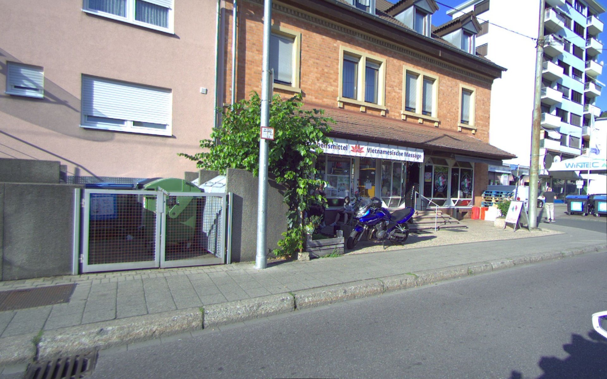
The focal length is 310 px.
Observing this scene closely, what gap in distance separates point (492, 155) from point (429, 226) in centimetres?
613

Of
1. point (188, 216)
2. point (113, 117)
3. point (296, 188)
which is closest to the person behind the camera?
point (296, 188)

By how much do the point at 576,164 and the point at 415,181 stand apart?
26898 millimetres

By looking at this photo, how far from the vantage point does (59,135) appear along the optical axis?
25.1 ft

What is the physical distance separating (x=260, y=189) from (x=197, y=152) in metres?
3.99

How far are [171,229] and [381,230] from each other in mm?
4707

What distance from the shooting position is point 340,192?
11754 mm

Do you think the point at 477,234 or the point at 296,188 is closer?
the point at 296,188

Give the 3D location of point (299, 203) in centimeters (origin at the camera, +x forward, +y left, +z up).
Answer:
(600, 12, -21)

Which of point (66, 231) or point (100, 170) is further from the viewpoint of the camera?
point (100, 170)

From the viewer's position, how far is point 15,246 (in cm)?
419

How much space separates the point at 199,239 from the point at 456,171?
1325cm

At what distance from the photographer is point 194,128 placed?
9204 millimetres

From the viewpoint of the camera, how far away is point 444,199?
15238 mm

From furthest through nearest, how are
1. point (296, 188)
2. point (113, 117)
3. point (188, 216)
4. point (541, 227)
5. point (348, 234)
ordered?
point (541, 227)
point (113, 117)
point (348, 234)
point (188, 216)
point (296, 188)

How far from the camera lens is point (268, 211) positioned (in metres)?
5.97

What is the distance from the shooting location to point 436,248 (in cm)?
758

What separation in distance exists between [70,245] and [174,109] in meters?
5.45

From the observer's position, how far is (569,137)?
38.6 meters

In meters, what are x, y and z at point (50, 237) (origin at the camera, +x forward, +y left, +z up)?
(4.36, 3.58, -0.62)

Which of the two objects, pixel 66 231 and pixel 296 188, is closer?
pixel 66 231

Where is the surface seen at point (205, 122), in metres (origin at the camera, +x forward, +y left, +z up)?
(9.35, 3.01, 2.01)

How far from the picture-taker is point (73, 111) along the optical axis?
7.75m
